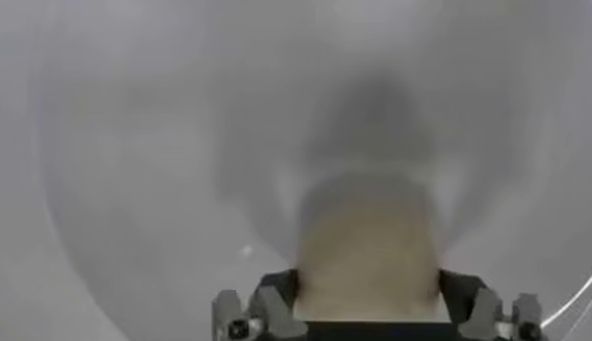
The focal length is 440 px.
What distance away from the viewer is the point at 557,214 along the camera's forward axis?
0.24 metres

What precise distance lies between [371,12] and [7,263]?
23.6cm

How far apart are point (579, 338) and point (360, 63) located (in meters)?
0.21

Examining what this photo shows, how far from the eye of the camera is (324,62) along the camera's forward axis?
23.1 centimetres

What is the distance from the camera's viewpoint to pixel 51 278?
25.4 centimetres

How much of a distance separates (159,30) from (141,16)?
0.01 m

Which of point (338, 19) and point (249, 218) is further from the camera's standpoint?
point (249, 218)

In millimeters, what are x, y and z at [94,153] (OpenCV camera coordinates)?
(-104, -9, 243)

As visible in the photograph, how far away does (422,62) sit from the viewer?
0.23 metres

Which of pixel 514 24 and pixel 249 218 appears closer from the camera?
pixel 514 24

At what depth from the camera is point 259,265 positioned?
26.8 cm

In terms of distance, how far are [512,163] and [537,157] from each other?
0.049ft

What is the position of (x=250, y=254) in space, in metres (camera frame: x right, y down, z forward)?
(-0.027, 0.050, 0.269)

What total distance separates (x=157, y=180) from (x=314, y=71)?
102 mm

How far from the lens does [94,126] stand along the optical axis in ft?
0.79

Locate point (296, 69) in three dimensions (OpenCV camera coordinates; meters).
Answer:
(0.001, -0.053, 0.234)

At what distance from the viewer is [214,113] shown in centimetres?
24.0

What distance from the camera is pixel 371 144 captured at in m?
0.25

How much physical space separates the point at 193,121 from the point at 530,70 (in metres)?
0.18

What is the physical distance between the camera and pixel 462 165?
9.61 inches
